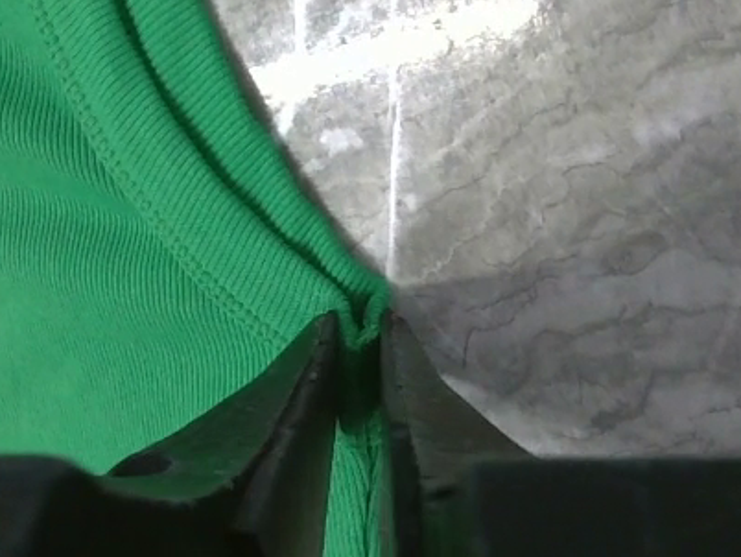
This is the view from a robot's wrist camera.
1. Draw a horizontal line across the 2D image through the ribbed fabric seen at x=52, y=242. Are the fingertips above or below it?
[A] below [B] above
A
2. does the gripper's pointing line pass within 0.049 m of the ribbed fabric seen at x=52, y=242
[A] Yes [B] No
B
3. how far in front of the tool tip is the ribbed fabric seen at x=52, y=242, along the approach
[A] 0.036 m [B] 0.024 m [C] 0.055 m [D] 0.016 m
A
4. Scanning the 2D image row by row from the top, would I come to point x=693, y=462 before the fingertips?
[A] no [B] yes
A
